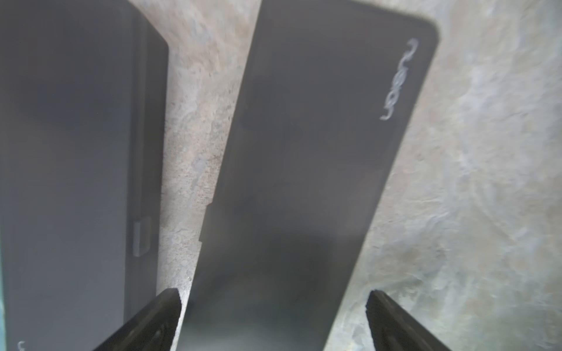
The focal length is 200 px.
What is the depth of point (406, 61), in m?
0.10
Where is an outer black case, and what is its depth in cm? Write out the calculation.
Location: (315, 138)
Endpoints: (222, 164), (376, 205)
Span in the image = √((376 - 222)² + (205 - 164)²) = 159 px
Real span ≈ 8.7 cm
Depth = focal length · real span / span in the image = 200 · 8.7 / 159 = 10.9 cm
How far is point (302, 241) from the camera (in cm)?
11.2
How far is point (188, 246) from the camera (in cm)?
12.0
